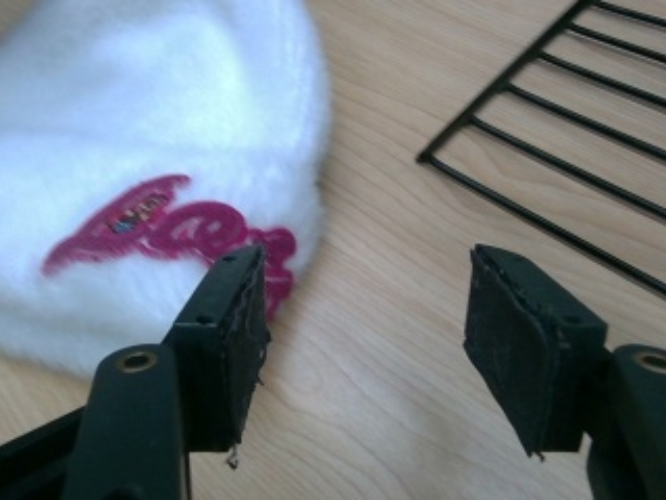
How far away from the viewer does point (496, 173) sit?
192 millimetres

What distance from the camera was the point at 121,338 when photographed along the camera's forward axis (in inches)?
5.39

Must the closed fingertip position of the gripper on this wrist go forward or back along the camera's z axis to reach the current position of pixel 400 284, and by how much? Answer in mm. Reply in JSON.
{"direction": "forward", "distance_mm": 54}

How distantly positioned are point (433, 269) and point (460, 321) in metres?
0.022

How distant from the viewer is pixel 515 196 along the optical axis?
0.607 feet

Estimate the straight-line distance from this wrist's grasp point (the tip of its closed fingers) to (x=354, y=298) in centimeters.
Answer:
5.3

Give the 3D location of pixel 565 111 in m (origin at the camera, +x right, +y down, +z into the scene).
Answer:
(0.106, -0.063, 0.206)

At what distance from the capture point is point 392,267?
170 mm

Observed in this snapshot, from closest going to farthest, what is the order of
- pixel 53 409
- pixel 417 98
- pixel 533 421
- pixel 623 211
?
pixel 533 421 < pixel 53 409 < pixel 623 211 < pixel 417 98

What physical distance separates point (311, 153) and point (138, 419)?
13.2cm

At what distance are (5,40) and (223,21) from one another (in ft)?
0.442

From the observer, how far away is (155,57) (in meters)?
0.223

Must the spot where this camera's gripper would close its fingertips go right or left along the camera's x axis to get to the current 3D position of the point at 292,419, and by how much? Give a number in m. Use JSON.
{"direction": "left", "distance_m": 0.021}

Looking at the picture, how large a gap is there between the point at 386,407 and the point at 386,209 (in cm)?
7.9

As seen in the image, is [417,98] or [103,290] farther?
[417,98]

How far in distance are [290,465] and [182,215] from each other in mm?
83

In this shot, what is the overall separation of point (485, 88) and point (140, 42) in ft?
0.573

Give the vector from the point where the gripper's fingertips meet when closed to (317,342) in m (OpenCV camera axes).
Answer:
(-0.013, 0.025, 0.043)

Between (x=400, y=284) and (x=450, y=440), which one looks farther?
(x=400, y=284)

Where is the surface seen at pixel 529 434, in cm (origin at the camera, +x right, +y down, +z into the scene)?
(3.4, 3.1, 7.7)

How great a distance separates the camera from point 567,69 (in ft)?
0.736

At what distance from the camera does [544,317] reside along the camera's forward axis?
0.074 meters

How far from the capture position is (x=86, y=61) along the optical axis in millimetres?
228

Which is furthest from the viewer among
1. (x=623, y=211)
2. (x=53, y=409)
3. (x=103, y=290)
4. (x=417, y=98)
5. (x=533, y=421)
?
(x=417, y=98)

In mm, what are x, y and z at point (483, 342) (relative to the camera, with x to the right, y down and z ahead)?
(32, 19, 95)

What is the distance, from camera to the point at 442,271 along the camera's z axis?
0.168 metres

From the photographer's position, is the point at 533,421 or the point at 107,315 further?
the point at 107,315
